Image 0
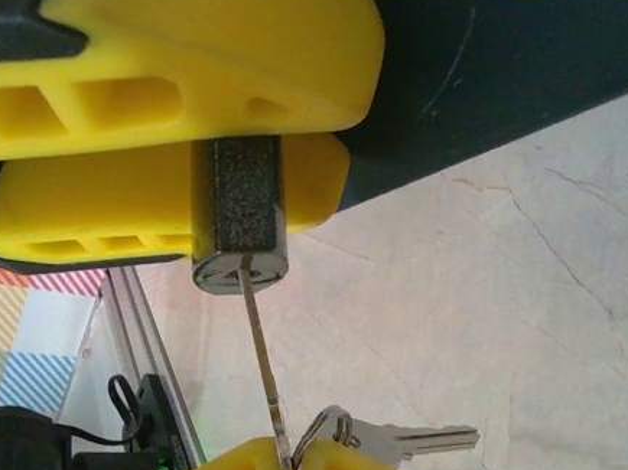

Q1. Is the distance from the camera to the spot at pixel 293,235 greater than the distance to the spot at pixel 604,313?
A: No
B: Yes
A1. B

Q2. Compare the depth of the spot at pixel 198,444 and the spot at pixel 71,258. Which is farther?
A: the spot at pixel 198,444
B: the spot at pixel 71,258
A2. A

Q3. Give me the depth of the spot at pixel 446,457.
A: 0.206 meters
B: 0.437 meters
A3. A

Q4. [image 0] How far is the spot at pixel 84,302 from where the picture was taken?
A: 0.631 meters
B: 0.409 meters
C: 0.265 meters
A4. A

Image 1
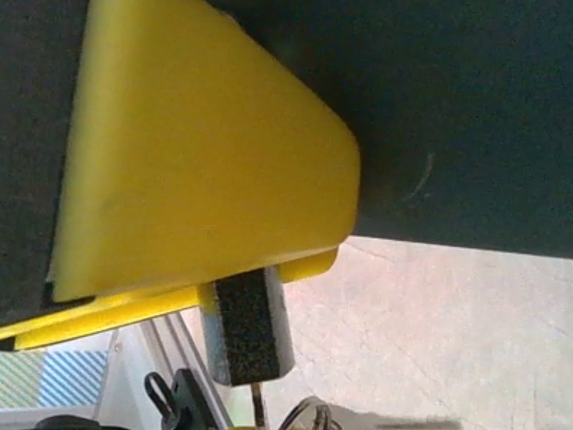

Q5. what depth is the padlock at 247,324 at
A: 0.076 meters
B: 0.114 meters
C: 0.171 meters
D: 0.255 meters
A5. A

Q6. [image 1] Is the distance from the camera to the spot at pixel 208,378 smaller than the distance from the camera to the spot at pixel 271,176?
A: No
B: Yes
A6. A

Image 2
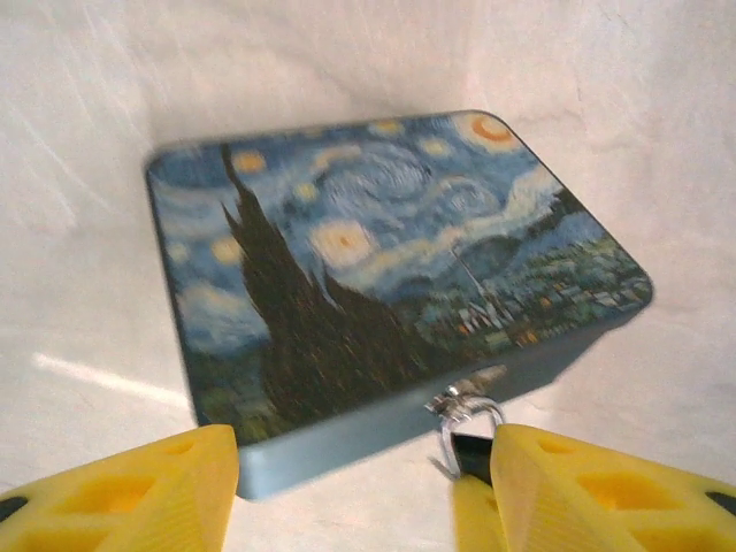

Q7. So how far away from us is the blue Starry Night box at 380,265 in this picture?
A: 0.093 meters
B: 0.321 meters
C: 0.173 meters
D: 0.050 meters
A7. C

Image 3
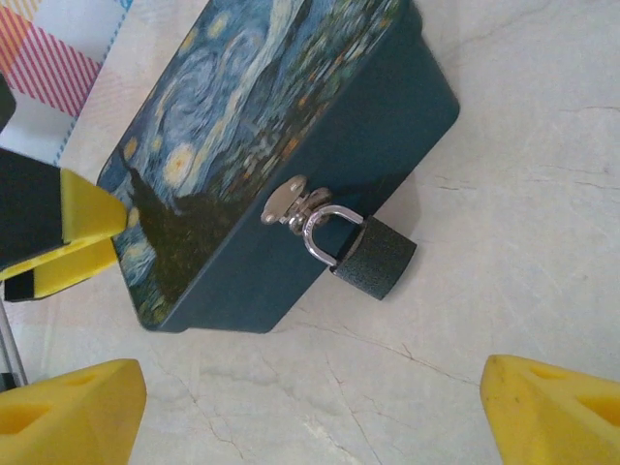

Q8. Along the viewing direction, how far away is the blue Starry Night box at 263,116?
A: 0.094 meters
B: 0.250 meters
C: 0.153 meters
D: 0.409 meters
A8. C

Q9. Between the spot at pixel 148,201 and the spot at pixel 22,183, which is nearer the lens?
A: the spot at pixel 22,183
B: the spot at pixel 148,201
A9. A

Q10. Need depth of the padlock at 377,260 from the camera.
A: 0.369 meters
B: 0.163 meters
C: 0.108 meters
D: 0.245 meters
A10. B

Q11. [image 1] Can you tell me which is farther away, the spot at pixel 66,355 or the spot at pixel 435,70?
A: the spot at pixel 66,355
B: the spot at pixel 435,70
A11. A

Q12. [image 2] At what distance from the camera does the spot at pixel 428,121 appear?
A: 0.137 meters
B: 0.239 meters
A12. B

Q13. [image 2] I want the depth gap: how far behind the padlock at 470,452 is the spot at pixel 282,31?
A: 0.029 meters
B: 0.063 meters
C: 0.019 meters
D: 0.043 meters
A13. D

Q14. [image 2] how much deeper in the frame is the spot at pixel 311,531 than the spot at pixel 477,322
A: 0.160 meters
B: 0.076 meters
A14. A

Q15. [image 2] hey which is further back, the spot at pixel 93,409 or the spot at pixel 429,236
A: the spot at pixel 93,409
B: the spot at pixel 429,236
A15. A

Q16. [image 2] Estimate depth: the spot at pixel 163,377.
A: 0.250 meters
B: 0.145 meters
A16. A

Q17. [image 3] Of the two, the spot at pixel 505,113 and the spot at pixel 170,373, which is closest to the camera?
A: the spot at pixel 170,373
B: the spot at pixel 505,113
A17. B

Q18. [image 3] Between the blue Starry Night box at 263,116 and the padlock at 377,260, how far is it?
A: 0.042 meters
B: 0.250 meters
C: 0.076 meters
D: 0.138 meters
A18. C

